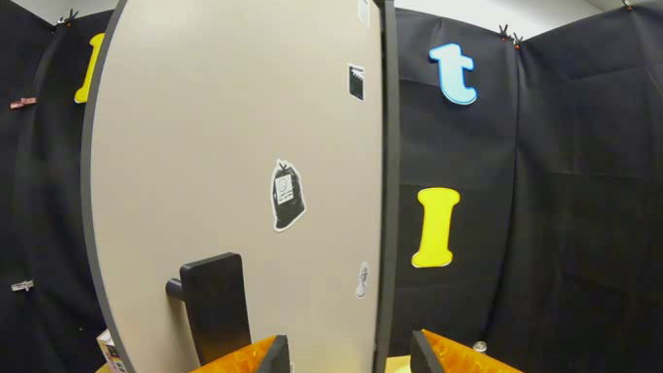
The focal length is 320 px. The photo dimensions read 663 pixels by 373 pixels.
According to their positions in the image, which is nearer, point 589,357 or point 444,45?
point 589,357

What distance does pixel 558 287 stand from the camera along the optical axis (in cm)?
79.3

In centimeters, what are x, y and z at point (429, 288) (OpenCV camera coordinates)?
(33.1, 39.5, 99.2)

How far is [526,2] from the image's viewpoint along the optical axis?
1018mm

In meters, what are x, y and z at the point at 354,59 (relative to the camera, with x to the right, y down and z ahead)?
(0.024, -0.161, 0.324)

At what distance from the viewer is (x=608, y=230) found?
64.0 cm

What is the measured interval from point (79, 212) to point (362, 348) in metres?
0.92

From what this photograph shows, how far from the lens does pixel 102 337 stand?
0.46 metres

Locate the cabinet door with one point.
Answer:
(235, 162)

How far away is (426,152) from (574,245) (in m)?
0.60

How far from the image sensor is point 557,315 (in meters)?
0.77

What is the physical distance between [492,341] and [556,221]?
61.0 cm

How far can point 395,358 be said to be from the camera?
79.8 cm

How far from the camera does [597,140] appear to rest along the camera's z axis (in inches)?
27.07

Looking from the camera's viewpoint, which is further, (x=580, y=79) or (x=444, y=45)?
(x=444, y=45)

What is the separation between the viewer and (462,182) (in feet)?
3.24

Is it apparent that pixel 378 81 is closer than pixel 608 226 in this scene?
Yes

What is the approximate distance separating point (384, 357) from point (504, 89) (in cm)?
107.3
